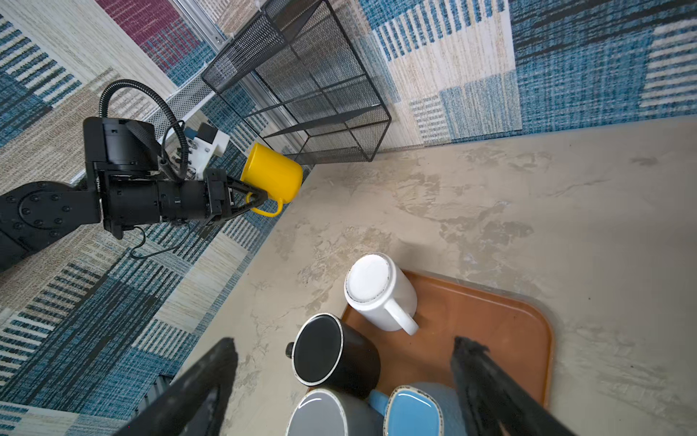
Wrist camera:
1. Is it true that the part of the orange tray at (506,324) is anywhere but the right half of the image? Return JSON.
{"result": "no"}
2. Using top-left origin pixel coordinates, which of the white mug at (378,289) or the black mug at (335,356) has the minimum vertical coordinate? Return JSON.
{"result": "the white mug"}
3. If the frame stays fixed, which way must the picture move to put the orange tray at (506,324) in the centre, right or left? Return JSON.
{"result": "left"}
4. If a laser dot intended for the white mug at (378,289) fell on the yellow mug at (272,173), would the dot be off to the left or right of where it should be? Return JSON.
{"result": "left"}
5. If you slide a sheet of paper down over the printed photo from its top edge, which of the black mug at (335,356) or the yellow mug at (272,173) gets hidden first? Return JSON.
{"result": "the yellow mug"}
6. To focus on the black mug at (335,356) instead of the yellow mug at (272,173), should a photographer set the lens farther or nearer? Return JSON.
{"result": "nearer"}
